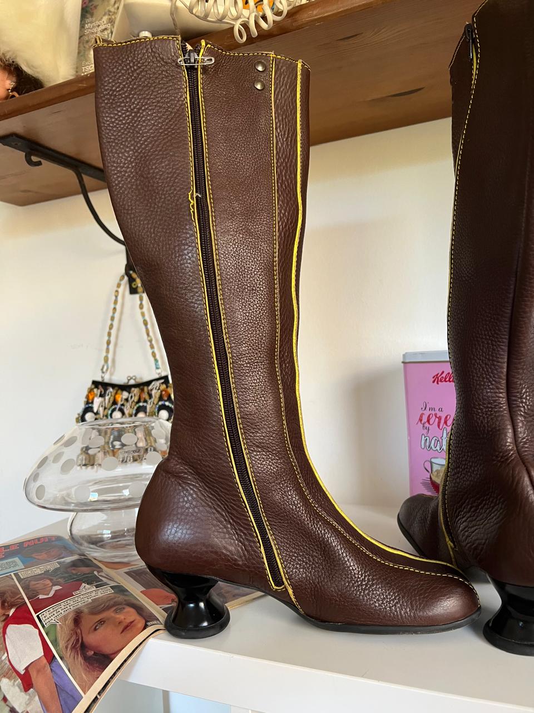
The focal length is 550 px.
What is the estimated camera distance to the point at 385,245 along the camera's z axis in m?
0.83

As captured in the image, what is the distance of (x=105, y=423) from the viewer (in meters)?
0.74

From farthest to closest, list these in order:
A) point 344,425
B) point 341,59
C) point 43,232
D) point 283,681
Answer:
point 43,232, point 344,425, point 341,59, point 283,681

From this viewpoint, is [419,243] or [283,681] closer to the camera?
[283,681]

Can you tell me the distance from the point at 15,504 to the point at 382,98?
38.5 inches

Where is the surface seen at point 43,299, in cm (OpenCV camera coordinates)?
(-44, -11, 107)

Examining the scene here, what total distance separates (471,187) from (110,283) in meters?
0.74

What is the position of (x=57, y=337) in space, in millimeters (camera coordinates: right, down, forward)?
(-407, -36, 1059)

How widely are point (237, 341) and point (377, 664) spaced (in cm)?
26

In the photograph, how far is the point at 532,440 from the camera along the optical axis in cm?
40

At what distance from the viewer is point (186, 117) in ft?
1.41

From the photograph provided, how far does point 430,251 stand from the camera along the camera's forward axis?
0.81 metres

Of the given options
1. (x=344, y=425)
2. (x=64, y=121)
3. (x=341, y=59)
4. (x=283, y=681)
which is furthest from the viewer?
(x=344, y=425)

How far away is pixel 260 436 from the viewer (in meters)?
0.44

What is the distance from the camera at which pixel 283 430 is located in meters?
0.45

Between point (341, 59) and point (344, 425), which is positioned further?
point (344, 425)

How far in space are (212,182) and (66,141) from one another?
0.50 metres

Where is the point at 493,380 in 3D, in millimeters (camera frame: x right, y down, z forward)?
(171, 18, 412)

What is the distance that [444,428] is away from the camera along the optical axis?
27.5 inches

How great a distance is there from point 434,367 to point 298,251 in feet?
1.05

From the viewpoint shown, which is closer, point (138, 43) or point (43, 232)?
point (138, 43)

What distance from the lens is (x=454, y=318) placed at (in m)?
0.46

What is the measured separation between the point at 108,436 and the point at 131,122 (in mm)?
400
